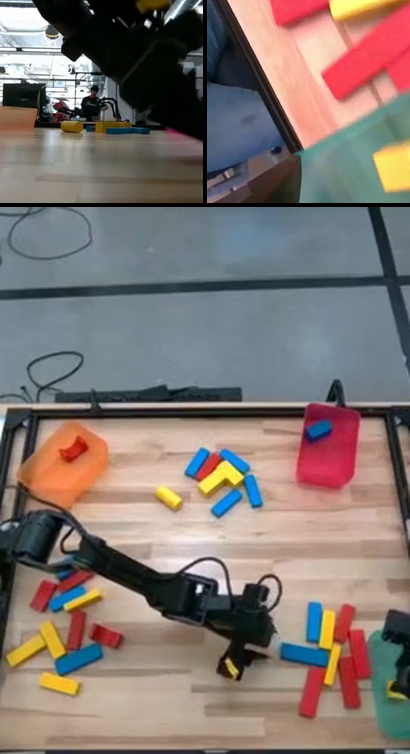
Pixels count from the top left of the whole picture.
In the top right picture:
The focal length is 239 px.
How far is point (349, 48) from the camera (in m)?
0.209
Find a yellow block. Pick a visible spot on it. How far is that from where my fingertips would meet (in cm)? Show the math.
Where the fingertips would meet: pixel (358, 166), depth: about 10.9 cm
Yellow block: pixel (398, 164), depth: about 19.5 cm
Ahead = object depth - fingertip depth = 19.5 - 10.9 = 8.6 cm
Right of the fingertips: about 4.1 cm
Down from the fingertips: about 1.3 cm
Distance = sqrt(ahead^2 + right^2 + down^2) = sqrt(8.6^2 + 4.1^2 + 1.3^2) = 9.6 cm
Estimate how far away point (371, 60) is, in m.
0.189
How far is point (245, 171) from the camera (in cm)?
98.9
